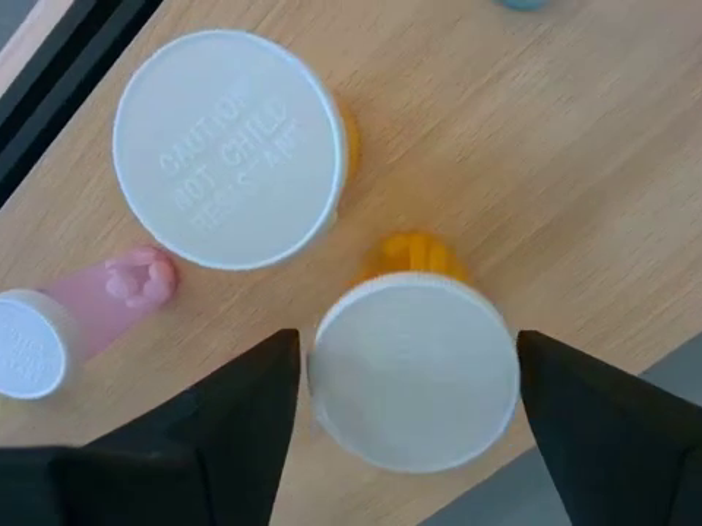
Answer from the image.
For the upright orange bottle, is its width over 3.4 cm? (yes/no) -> Yes.
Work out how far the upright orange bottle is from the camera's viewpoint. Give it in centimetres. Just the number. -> 9.8
